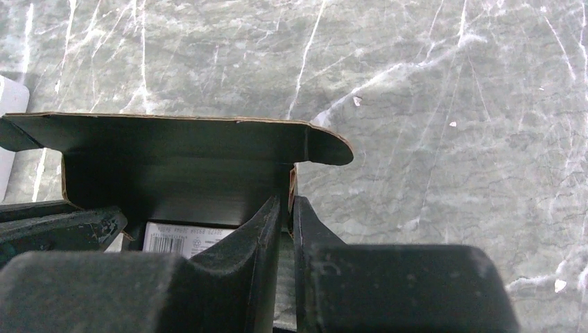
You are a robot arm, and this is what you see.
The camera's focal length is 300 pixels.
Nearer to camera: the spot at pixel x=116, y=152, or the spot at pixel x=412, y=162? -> the spot at pixel x=116, y=152
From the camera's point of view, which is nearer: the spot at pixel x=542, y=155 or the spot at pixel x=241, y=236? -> the spot at pixel x=241, y=236
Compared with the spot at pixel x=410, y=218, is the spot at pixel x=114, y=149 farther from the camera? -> no
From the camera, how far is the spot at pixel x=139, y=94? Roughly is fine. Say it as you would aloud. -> twenty-five centimetres
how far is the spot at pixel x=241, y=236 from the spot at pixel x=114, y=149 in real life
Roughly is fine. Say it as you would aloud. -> eight centimetres
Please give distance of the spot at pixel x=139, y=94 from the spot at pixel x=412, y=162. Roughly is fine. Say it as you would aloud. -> twenty-three centimetres
